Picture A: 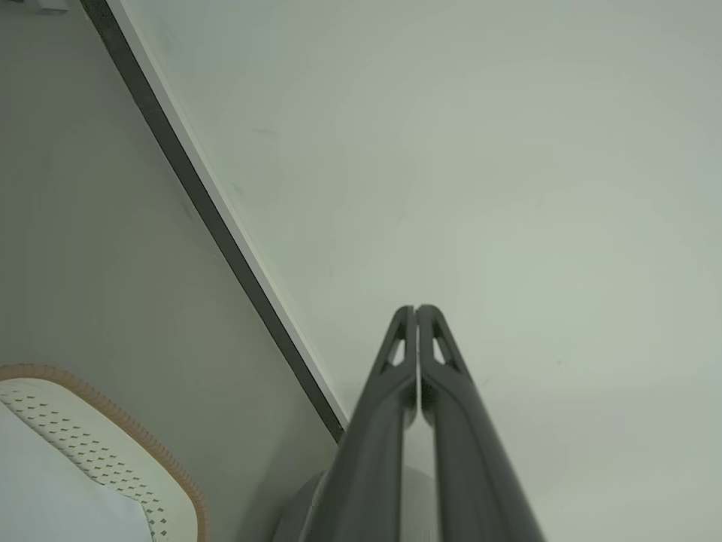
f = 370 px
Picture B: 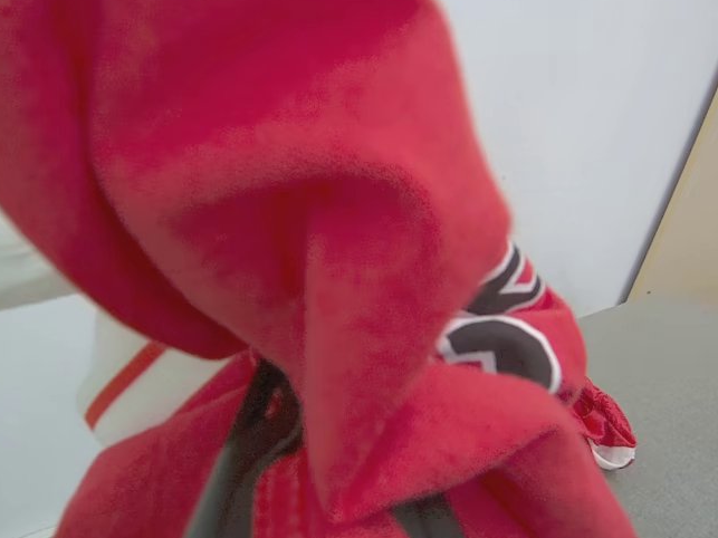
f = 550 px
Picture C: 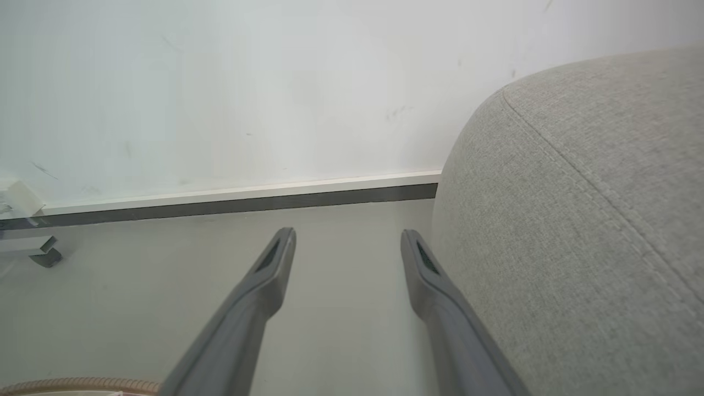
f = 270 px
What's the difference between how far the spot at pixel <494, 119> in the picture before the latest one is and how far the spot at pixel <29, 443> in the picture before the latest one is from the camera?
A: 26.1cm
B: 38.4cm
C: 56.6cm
B
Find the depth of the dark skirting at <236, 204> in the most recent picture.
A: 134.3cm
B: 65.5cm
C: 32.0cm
B
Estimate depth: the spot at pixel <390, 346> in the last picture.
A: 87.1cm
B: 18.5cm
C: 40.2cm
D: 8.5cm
C
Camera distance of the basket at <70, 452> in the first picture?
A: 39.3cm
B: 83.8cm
A
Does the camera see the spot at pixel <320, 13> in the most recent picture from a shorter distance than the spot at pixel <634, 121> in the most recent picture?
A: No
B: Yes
A
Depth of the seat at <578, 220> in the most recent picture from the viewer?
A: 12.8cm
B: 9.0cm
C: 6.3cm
A
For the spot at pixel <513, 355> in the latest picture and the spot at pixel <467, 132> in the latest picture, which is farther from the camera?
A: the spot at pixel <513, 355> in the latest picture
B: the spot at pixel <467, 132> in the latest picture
B
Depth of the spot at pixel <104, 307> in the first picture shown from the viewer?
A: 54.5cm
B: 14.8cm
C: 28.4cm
A
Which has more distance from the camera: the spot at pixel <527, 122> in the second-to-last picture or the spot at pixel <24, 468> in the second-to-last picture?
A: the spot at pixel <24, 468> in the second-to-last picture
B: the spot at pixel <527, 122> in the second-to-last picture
B
